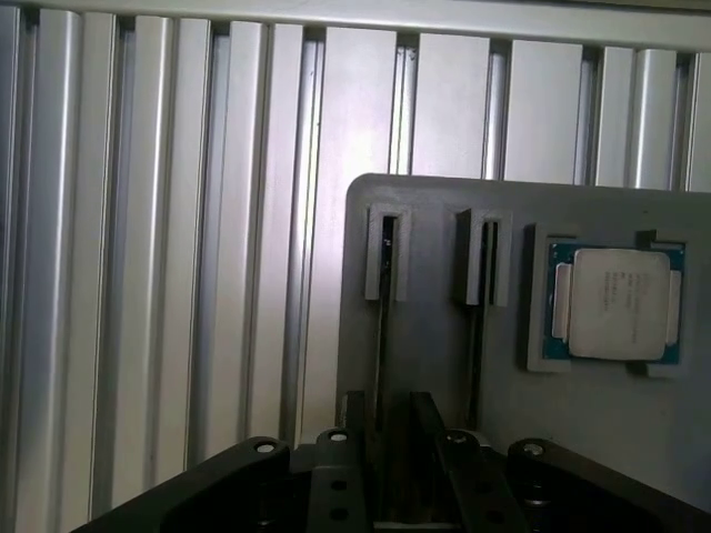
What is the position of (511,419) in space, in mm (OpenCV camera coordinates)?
(64, 61, 178)

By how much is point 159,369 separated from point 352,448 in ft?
0.394

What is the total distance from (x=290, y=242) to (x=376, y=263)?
0.153ft

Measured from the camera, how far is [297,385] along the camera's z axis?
7.46 inches

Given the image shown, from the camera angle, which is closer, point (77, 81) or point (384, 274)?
point (384, 274)

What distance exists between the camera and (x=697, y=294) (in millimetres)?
169

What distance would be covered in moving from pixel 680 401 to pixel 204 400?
7.88 inches

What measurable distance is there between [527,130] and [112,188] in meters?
0.181

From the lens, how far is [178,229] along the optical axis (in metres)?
0.188

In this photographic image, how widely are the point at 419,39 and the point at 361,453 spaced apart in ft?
0.554

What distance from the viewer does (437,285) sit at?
0.582 ft

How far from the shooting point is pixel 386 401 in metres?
0.177

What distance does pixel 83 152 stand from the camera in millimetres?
187

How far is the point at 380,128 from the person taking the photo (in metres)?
0.187

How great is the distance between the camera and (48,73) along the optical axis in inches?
7.33

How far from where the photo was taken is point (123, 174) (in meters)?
0.189

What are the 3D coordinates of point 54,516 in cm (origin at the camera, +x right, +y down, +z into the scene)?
(-13.0, 10.6, 18.7)

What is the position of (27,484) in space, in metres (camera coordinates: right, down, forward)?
(-0.142, 0.092, 0.187)

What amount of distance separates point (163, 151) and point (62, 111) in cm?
4.7

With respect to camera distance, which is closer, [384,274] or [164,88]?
[384,274]

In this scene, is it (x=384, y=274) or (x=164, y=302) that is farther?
(x=164, y=302)
